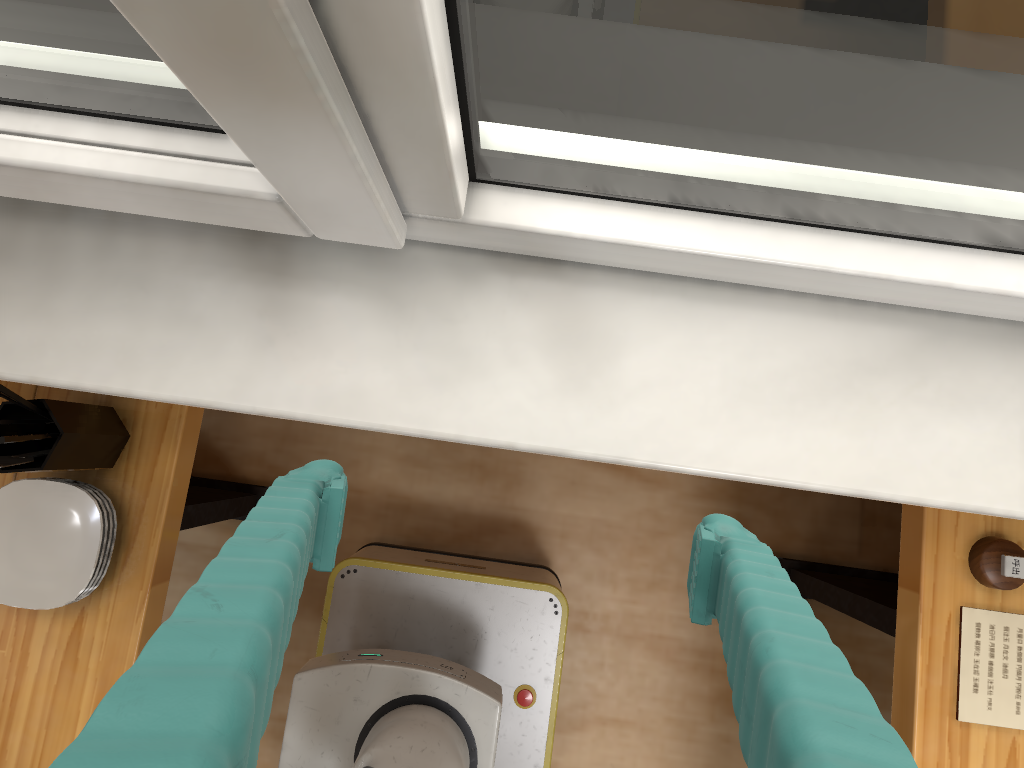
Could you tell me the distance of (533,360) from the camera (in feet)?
1.40

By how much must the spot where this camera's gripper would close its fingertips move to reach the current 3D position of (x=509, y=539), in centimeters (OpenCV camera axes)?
(-0.9, 33.0, 122.0)

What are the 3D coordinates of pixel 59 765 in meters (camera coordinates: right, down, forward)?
(-0.056, 0.048, 0.072)

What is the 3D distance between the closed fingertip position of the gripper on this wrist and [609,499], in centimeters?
128.1

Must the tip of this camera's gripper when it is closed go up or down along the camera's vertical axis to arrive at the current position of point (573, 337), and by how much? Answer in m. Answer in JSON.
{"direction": "up", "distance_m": 0.110}

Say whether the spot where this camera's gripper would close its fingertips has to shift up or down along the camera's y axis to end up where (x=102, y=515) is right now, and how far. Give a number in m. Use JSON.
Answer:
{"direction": "down", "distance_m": 0.099}

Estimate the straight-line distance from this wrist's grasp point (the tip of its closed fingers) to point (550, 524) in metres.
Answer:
1.26

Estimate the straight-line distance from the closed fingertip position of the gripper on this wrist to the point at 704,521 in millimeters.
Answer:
92

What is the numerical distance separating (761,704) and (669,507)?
1465 mm

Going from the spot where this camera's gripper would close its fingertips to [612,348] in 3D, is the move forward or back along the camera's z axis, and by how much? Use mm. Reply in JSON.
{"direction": "forward", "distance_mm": 136}

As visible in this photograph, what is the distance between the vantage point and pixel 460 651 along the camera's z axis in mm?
1211

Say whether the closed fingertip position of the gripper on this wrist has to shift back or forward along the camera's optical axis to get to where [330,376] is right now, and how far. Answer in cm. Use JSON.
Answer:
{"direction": "forward", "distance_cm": 13.1}

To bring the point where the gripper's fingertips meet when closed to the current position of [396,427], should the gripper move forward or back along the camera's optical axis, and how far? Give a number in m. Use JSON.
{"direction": "forward", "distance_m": 0.128}

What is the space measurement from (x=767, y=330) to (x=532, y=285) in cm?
17.8

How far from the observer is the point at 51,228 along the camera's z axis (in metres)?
0.44

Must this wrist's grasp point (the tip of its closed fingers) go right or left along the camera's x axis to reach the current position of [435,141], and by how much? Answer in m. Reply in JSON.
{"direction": "left", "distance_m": 0.041}

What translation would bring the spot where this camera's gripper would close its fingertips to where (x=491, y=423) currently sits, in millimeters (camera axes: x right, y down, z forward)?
(-17, -47, 128)

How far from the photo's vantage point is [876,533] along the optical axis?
59.94 inches

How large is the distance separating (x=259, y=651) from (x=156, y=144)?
0.34 metres

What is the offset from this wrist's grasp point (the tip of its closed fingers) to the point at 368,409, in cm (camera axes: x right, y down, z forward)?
(-10.7, -5.7, 12.9)
